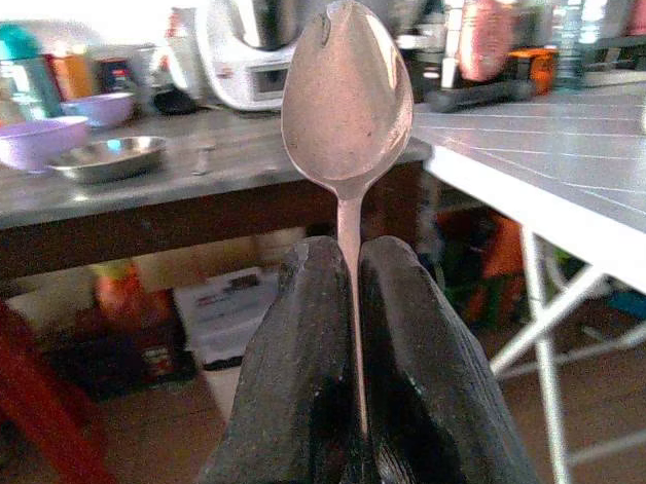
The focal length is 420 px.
(1) How far is pixel 502,16 from me, looking through this camera?
Solution: 77.8 cm
(2) How far does the camera sit from pixel 516,92?
Solution: 75.1 cm
(3) What's the straight distance from pixel 369,134 over to pixel 516,92?
Solution: 75.5 cm
(4) Say the depth of pixel 632,251.
Solution: 28.9 cm
(5) When you look at this picture and think about how far things are from the camera, which would you say is nearer, pixel 116,177 or pixel 158,367?
Solution: pixel 116,177
(6) For this photo, is pixel 328,342 or pixel 369,134 closer to the camera?
Solution: pixel 328,342
(7) Please compute the straight-line distance between pixel 328,342 and pixel 632,251.
Solution: 31.2 cm
